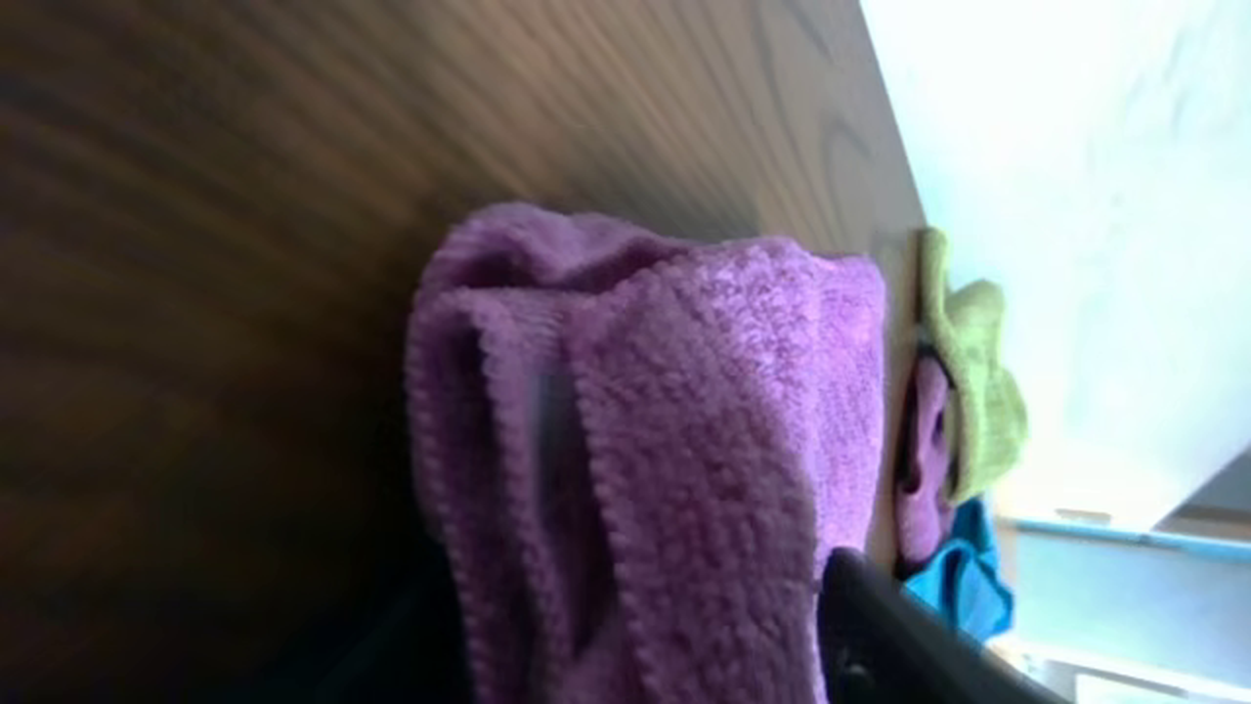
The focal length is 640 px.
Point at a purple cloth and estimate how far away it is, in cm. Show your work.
Location: (923, 507)
Edges: (924, 356), (924, 564)
Size in the image = 564 − 356 = 208 px
Physical size ≈ 14.6 cm
Distance = focal length × physical size / size in the image = 640 × 14.6 / 208 = 44.9 cm
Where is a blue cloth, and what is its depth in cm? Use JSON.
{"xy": [958, 587], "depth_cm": 45.0}
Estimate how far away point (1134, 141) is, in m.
0.412
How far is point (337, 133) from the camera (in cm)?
8.3
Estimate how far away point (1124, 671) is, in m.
2.086
